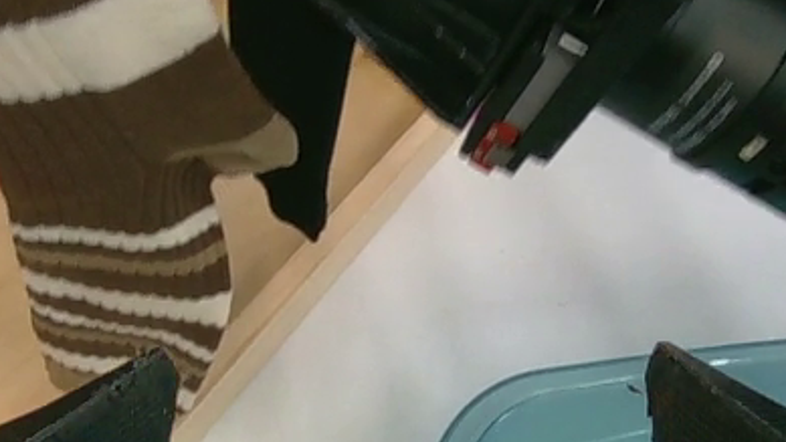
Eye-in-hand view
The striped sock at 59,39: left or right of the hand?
My answer: left.

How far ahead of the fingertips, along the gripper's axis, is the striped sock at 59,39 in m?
0.073 m along the approach axis.

